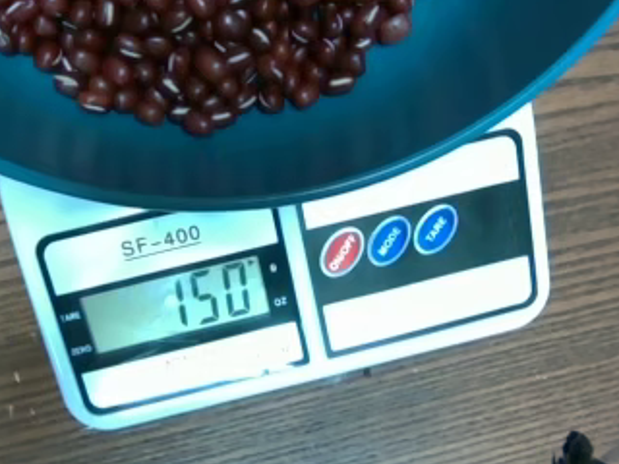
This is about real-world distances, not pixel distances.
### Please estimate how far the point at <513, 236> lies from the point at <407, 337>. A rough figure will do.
Measured point to point, the point at <513, 236> and the point at <407, 337> are 4 cm apart.

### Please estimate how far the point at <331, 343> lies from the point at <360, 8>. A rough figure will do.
Measured point to point, the point at <331, 343> and the point at <360, 8> are 9 cm apart.

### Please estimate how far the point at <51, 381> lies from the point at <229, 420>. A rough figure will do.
Measured point to point, the point at <51, 381> and the point at <229, 420> are 6 cm apart.

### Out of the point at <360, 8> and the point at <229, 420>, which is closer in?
The point at <360, 8> and the point at <229, 420> differ in depth, and the closer of them is the point at <360, 8>.

